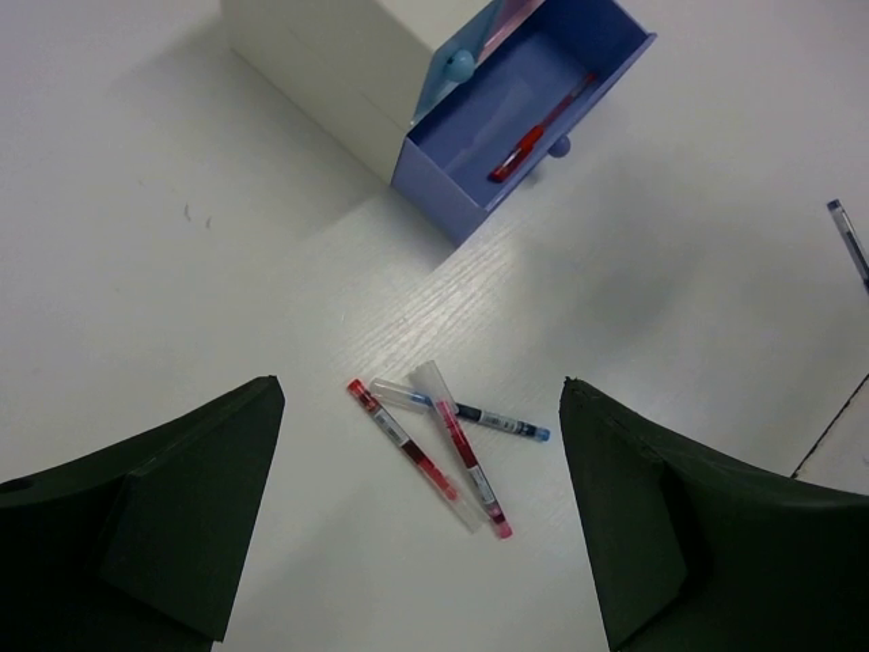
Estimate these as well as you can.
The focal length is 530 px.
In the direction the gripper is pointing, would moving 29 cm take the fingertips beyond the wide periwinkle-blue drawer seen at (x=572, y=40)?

No.

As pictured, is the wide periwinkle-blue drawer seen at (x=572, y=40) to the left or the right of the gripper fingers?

Right.

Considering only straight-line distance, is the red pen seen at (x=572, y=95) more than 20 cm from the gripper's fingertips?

Yes.

